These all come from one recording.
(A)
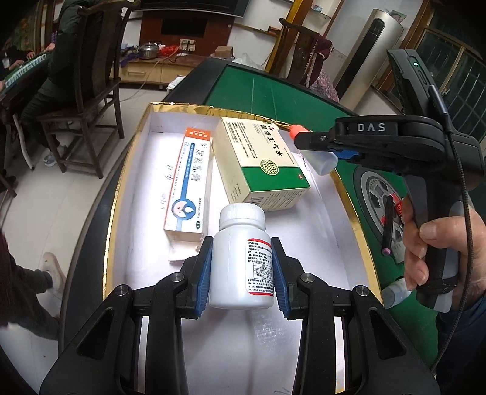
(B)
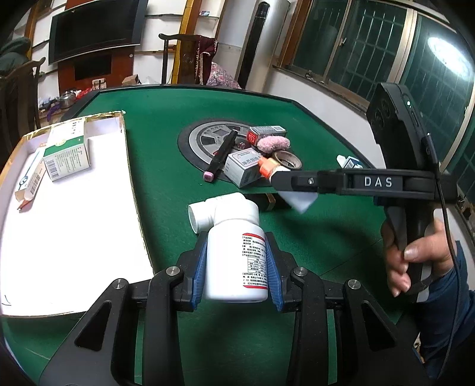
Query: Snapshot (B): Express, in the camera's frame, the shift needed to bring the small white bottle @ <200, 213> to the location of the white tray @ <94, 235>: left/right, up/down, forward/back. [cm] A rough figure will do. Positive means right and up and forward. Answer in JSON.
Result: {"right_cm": -12, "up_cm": -3, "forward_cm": -2}
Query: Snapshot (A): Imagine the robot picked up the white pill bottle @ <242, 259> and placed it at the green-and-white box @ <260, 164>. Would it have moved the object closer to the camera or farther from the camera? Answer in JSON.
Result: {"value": "farther"}
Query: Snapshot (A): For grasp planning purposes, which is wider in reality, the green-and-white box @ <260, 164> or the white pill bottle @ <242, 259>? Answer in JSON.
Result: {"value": "green-and-white box"}
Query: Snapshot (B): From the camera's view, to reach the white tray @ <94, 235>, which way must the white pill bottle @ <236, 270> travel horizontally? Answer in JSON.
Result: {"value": "left"}
